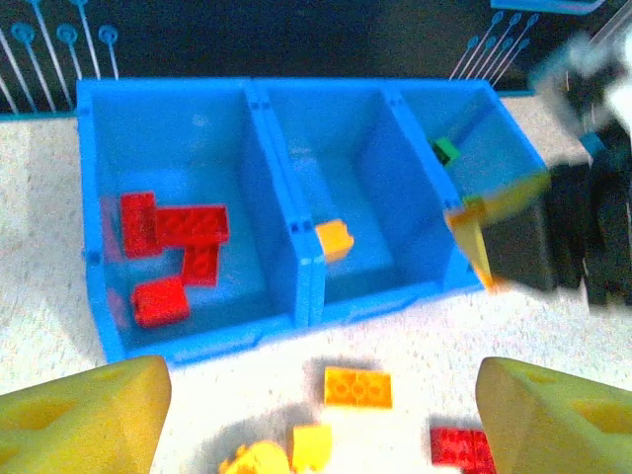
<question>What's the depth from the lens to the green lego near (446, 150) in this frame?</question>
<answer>18.6 inches</answer>
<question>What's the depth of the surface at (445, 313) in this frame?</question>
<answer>17.0 inches</answer>
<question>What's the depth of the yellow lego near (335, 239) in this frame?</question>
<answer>15.8 inches</answer>
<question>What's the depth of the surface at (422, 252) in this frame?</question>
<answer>15.8 inches</answer>
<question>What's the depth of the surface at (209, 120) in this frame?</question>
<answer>15.0 inches</answer>
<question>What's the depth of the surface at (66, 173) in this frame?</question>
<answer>15.7 inches</answer>
